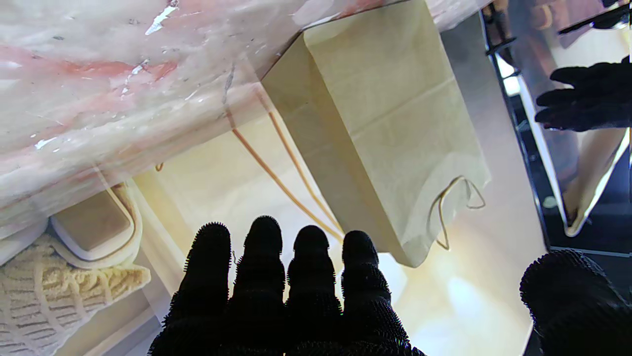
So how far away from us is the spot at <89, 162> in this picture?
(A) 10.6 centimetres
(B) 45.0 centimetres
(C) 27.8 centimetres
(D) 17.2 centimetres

C

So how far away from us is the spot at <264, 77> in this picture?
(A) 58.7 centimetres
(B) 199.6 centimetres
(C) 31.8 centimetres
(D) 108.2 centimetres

C

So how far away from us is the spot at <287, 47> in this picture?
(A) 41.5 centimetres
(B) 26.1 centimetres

B

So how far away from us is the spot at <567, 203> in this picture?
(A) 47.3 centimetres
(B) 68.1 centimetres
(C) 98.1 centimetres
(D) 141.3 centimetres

D

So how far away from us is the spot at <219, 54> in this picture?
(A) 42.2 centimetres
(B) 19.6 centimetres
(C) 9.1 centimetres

B

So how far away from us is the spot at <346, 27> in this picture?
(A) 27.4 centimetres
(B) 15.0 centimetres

A

